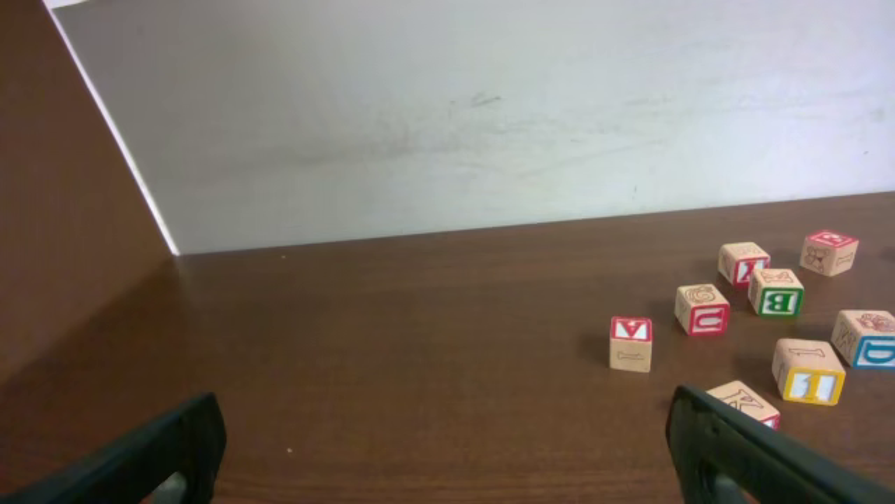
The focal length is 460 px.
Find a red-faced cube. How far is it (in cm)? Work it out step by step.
Pixel: (701, 303)
Endpoints: (702, 284), (702, 335)
Apparent size = 335 − 284 = 51 px
Real size ≈ 4.3 cm
Depth = focal length × real size ÷ apparent size = 460 × 4.3 ÷ 51 = 38.8 cm
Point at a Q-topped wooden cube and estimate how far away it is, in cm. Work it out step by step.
Pixel: (806, 368)
Endpoints: (804, 402), (812, 340)
Apparent size = √((812 − 804)² + (402 − 340)²) = 63 px
Real size ≈ 4.3 cm
Depth = focal length × real size ÷ apparent size = 460 × 4.3 ÷ 63 = 31.4 cm
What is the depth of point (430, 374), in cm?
38.9
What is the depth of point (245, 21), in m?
0.56
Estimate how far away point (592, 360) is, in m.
0.38
